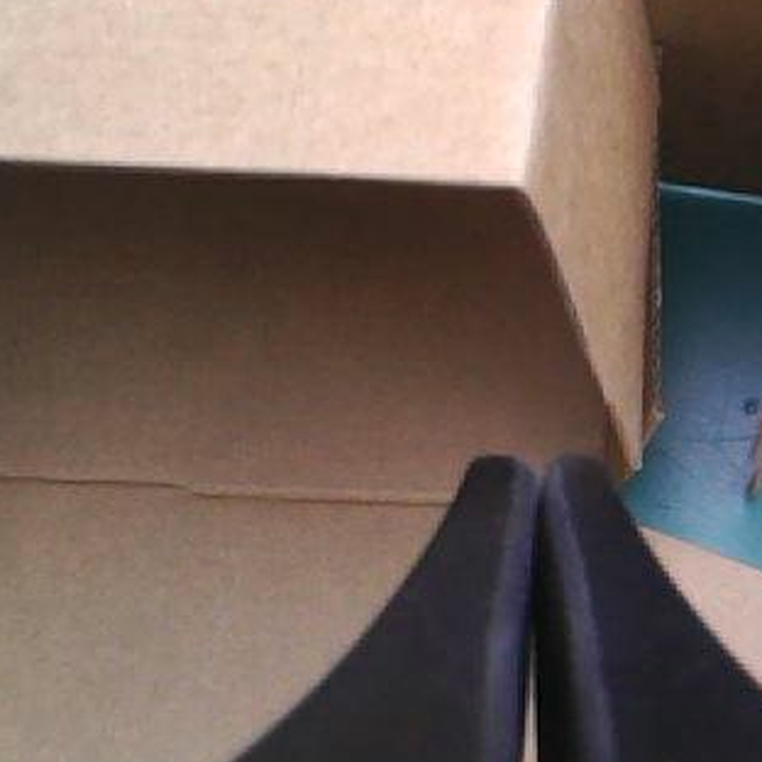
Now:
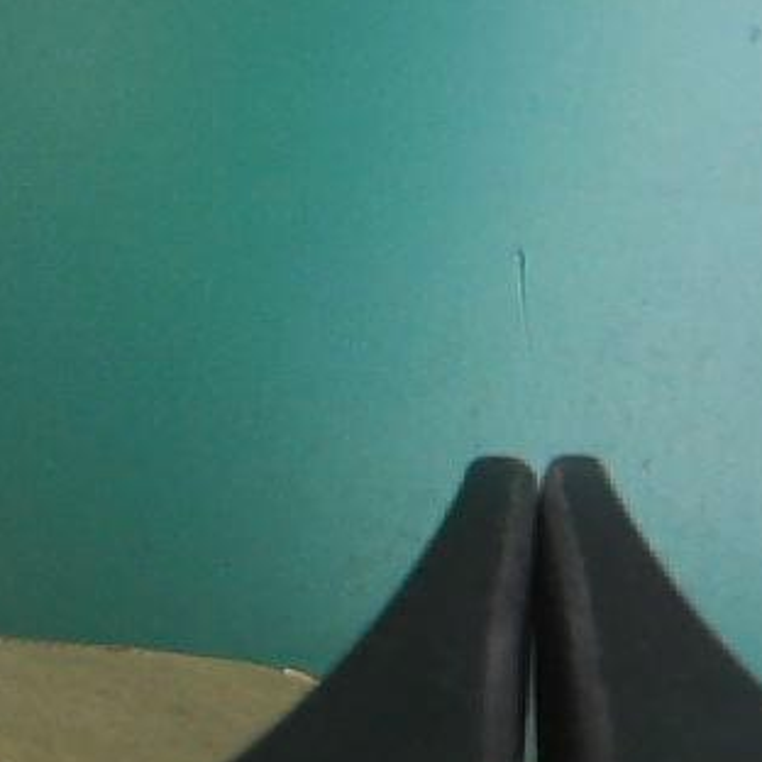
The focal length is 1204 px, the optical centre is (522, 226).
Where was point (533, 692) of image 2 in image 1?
on the gripper
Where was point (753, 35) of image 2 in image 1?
out of view
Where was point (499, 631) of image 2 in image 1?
on the gripper
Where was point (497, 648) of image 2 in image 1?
on the gripper
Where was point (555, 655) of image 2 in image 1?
on the gripper
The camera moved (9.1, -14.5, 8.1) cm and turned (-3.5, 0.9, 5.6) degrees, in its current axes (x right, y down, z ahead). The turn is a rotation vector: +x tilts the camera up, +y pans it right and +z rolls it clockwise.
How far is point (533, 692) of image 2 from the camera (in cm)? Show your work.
Same point in image 1: it moves with the camera, so can't triangulate
Depth ≈ 10.6 cm
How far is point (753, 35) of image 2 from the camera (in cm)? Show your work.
Same point in image 1: out of view, so can't triangulate
Depth ≈ 32.6 cm
